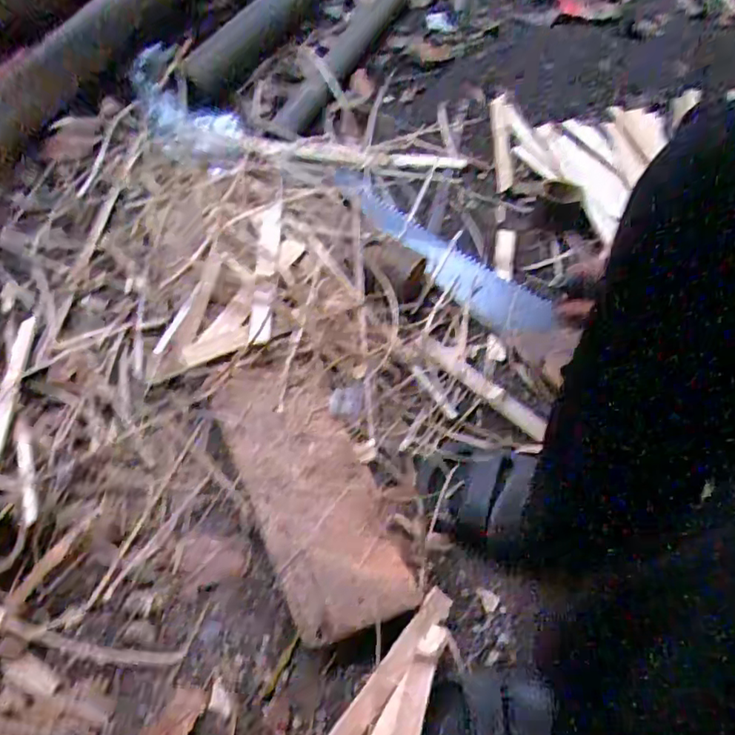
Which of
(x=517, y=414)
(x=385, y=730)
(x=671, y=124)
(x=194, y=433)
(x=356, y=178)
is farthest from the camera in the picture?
(x=671, y=124)

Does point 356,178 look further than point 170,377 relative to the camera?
Yes

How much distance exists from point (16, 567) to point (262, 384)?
285mm

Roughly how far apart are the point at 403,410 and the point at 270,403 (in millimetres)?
156

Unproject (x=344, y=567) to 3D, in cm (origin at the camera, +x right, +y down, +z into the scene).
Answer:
(-2.1, 19.2, 57.6)

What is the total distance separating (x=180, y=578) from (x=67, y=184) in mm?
560

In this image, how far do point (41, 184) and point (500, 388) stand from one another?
68.1cm

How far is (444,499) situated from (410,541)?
6.0cm

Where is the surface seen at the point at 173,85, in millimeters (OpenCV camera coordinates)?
(-287, -417, 889)

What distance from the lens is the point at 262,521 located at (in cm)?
58.6

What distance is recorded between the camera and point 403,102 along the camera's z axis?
3.366 ft

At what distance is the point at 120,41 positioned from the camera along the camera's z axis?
0.856 metres

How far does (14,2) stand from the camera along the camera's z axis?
2.971 ft

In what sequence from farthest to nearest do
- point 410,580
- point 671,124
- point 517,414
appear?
point 671,124 > point 517,414 > point 410,580

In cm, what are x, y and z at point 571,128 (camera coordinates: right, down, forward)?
(32.6, -38.2, 93.9)

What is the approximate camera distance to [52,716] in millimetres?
529

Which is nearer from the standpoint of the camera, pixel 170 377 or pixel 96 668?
pixel 96 668

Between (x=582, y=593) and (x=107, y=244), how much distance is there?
0.697 m

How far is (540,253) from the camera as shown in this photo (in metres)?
0.845

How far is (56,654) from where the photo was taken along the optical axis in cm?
54.7

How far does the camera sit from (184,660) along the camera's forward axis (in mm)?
560

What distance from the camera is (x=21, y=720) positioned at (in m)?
0.524

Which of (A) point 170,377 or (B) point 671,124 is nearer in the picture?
(A) point 170,377
